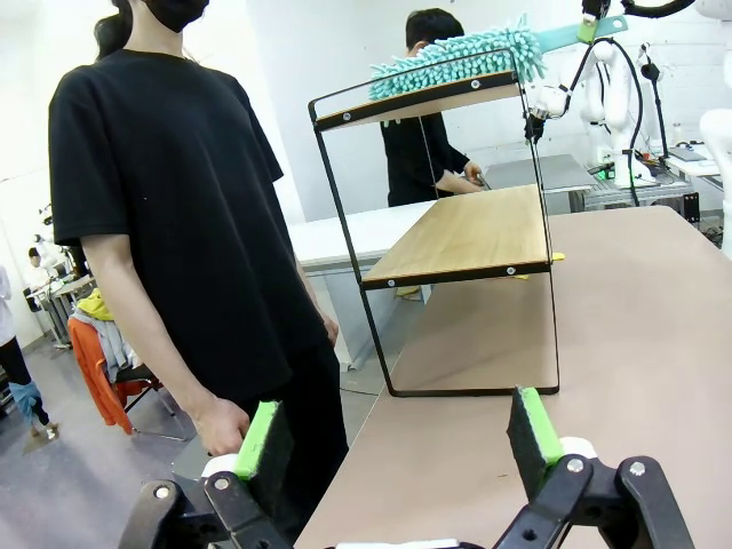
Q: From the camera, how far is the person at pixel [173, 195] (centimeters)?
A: 55.0 cm.
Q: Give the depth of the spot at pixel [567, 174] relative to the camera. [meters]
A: 1.937 m.
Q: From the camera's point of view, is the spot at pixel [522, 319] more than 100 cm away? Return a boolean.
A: False
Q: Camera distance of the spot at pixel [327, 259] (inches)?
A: 50.9 in.
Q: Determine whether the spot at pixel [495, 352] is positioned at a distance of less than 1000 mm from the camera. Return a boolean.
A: True
